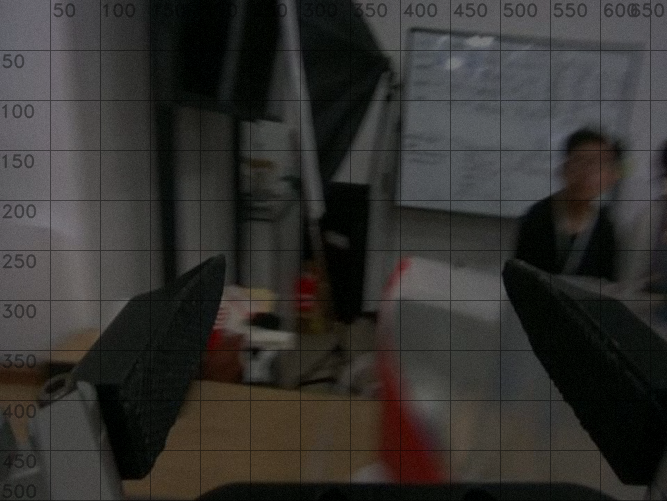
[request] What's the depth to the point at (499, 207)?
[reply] 2.36 m
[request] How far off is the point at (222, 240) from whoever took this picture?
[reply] 1.17 m
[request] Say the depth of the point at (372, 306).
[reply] 2.72 m
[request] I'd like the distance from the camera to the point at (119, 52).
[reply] 0.69 m
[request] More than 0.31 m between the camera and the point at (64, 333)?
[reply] Yes
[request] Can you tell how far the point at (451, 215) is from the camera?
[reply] 2.53 m
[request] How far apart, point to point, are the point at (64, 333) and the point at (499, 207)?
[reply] 2.42 m
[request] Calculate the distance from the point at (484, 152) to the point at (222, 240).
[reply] 1.84 m
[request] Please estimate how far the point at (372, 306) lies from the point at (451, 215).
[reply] 0.80 m
